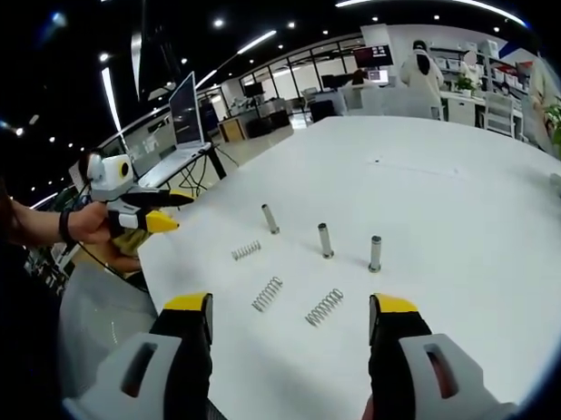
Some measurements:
A straight line from the surface at (x=256, y=147) to the springs at (x=268, y=294) would be 3910 millimetres long.
From the lens, the springs at (x=268, y=294) is about 248 millimetres away.
From the viewpoint of this photo, the surface at (x=337, y=97) is 3766 millimetres away.
The camera is separated from the surface at (x=367, y=190) by 368 millimetres.
The distance of the surface at (x=378, y=93) from the surface at (x=337, y=97) is about 3507 millimetres.
